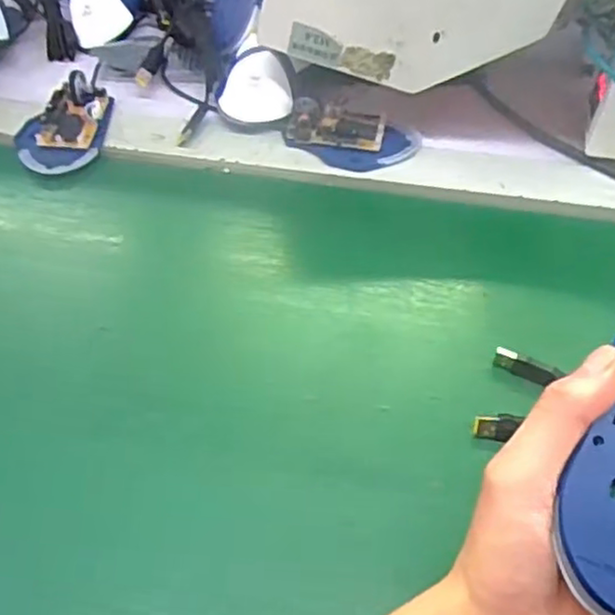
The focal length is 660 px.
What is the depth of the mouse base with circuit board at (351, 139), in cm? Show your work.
Opposite edges: (285, 125), (412, 156)
Real size ≈ 10.8 cm
Apparent size = √((412 − 285)² + (156 − 125)²) = 131 px
Distance = focal length × real size / apparent size = 660 × 10.8 / 131 = 54.4 cm
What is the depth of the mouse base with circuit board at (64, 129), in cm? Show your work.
Opposite edges: (106, 90), (32, 172)
Real size ≈ 9.4 cm
Apparent size = √((106 − 32)² + (172 − 90)²) = 110 px
Distance = focal length × real size / apparent size = 660 × 9.4 / 110 = 56.4 cm
